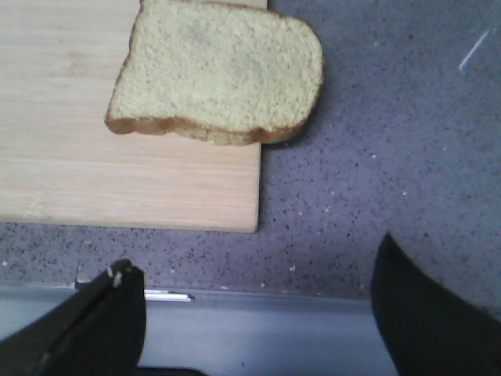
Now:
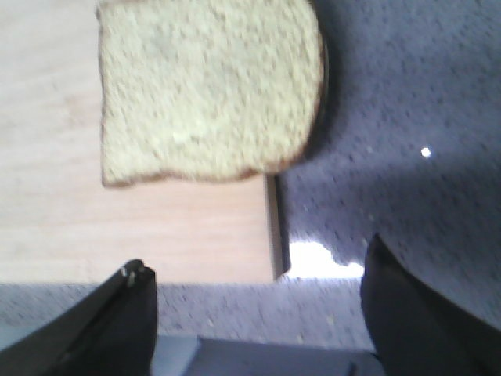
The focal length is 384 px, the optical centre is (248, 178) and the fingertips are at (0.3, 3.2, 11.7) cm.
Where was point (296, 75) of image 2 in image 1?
[304, 76]
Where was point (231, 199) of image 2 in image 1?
[227, 157]
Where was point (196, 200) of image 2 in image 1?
[194, 153]
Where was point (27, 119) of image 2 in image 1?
[15, 59]
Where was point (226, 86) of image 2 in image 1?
[249, 70]
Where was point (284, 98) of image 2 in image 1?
[293, 88]
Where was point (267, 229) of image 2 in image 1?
[256, 184]
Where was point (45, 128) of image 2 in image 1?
[36, 70]
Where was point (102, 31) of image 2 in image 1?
[141, 10]
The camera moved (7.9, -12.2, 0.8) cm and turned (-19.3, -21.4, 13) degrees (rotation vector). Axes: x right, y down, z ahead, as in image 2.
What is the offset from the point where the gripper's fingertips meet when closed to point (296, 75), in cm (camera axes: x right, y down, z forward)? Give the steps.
Match in image 1: (304, 76)
Lens distortion: small
With the camera's turn undone = (304, 76) rotated by (19.3, 21.4, -13) degrees = (442, -146)
Parallax in y = -146 − 75 = -221 px
Pixels from centre = -146 − 178 = -324 px
Depth = (focal length × move down − pixels from centre × move ahead) ÷ parallax = (384 × (-12.2) − (-324) × 0.8) ÷ (-221) = (-4684.8 − (-259.2)) ÷ (-221) = -4425.6 ÷ (-221) = 20.0 cm
Right of the camera = (x − centre x) × depth ÷ focal length = (296 − 248) × 20.0 ÷ 384 = 2.5 cm
Down from the camera = (y − centre y) × depth ÷ focal length = (75 − 178) × 20.0 ÷ 384 = -5.4 cm
From the fingertips = (right, down, depth) − fingertips = (2.5, -5.4, 20.0) − (0.3, 3.2, 11.7) = (2.2, -8.6, 8.3) cm
Would the fingertips close on that exact spot? no
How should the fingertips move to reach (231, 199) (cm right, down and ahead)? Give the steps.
Match in image 1: (227, 157)
Lens distortion: small
With the camera's turn undone = (227, 157) rotated by (19.3, 21.4, -13) degrees = (358, 3)
Parallax in y = 3 − 199 = -196 px
Pixels from centre = 3 − 178 = -175 px
Depth = (focal length × move down − pixels from centre × move ahead) ÷ parallax = (384 × (-12.2) − (-175) × 0.8) ÷ (-196) = (-4684.8 − (-140)) ÷ (-196) = -4544.8 ÷ (-196) = 23.2 cm
Right of the camera = (x − centre x) × depth ÷ focal length = (231 − 248) × 23.2 ÷ 384 = -1.0 cm
Down from the camera = (y − centre y) × depth ÷ focal length = (199 − 178) × 23.2 ÷ 384 = 1.3 cm
From the fingertips = (right, down, depth) − fingertips = (-1.0, 1.3, 23.2) − (0.3, 3.2, 11.7) = (-1.3, -1.9, 11.5) cm
Would the fingertips close on that exact spot? no
